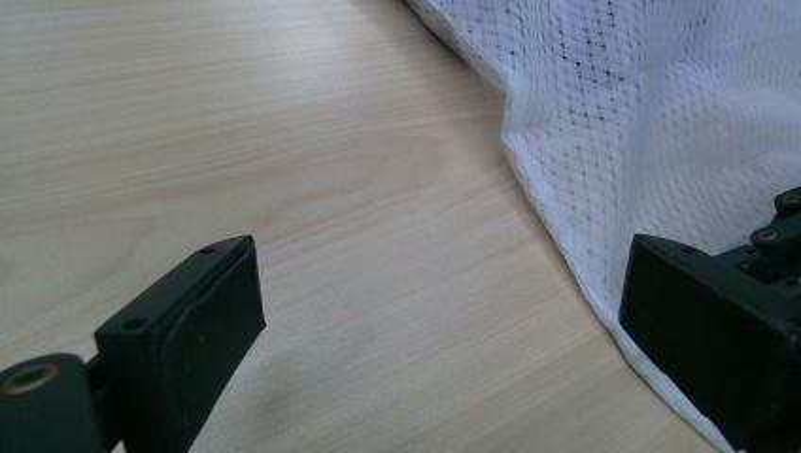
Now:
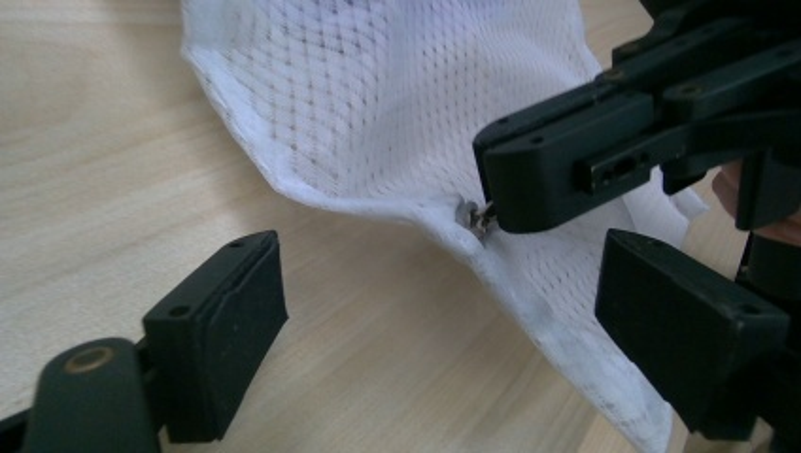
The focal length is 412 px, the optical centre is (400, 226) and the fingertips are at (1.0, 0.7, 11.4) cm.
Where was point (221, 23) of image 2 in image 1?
[527, 114]
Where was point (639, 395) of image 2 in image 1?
out of view
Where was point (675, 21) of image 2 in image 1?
out of view
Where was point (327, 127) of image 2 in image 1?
[597, 191]
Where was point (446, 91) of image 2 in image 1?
[687, 146]
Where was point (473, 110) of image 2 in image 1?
[716, 160]
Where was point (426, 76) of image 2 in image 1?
[667, 135]
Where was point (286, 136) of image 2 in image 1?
[567, 198]
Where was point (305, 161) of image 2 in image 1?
[582, 219]
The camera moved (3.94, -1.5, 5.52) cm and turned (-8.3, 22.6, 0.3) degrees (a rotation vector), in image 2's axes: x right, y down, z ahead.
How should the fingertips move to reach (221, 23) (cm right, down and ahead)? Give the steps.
In image 1: (527, 114)
Lens distortion: small
Without the rotation = (527, 114) rotated by (8.3, -22.6, -0.3) degrees = (362, 52)
Shift in x = 362 - 221 = 141 px
Pixels from centre = 362 - 400 = -38 px
Depth = (focal length * move right - pixels from centre * move ahead) / shift = (412 * 3.94 - (-38) * 5.52) / 141 = (1623.28 - (-209.76)) / 141 = 1833.04 / 141 = 13.0 cm
Right of the camera = (x - centre x) * depth / focal length = (221 - 400) * 13.0 / 412 = -5.6 cm
Down from the camera = (y - centre y) * depth / focal length = (23 - 226) * 13.0 / 412 = -6.4 cm
From the fingertips = (right, down, depth) - fingertips = (-5.6, -6.4, 13.0) - (1.0, 0.7, 11.4) = (-6.6, -7.1, 1.6) cm
Between the fingers? no
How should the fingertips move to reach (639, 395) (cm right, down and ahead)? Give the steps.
In image 1: out of view, so can't triangulate
Depth by eye: about 16.6 cm
Right of the camera = (x - centre x) * depth / focal length = (639 - 400) * 16.6 / 412 = 9.6 cm
Down from the camera = (y - centre y) * depth / focal length = (395 - 226) * 16.6 / 412 = 6.8 cm
From the fingertips = (right, down, depth) - fingertips = (9.6, 6.8, 16.6) - (1.0, 0.7, 11.4) = (8.6, 6.1, 5.2) cm
Between the fingers? no
